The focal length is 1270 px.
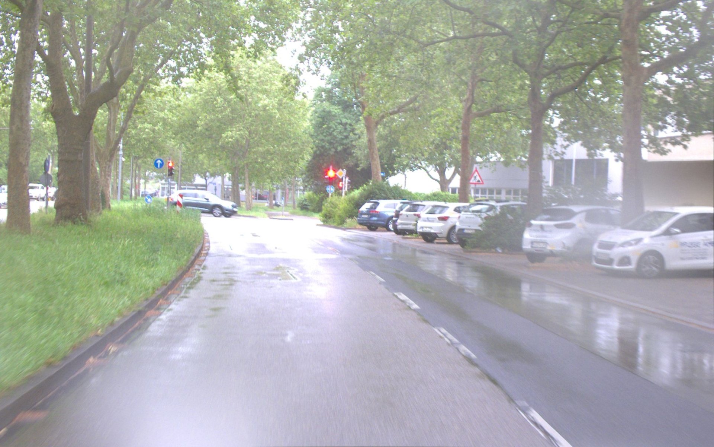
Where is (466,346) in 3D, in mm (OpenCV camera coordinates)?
(1137, 1287, 12946)

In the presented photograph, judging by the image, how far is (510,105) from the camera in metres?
53.5

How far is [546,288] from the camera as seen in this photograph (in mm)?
30425

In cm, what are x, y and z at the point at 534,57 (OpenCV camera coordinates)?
(544, -485, 3861)

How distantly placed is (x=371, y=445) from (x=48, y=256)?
37.0 feet

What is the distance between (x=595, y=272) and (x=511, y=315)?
9374mm

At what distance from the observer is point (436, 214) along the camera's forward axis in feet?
148

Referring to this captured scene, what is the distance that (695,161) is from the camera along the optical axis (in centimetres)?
5655

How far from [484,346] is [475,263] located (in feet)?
87.8

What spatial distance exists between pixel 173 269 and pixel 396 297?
3537 mm

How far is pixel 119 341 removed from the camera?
41.2 ft

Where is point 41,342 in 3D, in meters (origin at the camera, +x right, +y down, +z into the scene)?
(-2.52, 0.99, 10.27)

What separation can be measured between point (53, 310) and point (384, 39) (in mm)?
29775

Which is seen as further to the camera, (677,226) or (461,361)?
(677,226)

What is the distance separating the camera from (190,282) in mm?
20694

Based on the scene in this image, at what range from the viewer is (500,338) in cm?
1370

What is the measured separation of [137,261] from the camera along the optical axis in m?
19.5

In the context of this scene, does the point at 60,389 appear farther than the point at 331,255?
No

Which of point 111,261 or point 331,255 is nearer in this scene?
point 111,261

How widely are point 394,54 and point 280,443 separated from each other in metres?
34.7

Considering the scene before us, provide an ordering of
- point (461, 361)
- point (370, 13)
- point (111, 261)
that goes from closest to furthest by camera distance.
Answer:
point (461, 361)
point (111, 261)
point (370, 13)

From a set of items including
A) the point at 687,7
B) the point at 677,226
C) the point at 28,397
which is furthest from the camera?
the point at 687,7

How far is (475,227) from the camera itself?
1559 inches
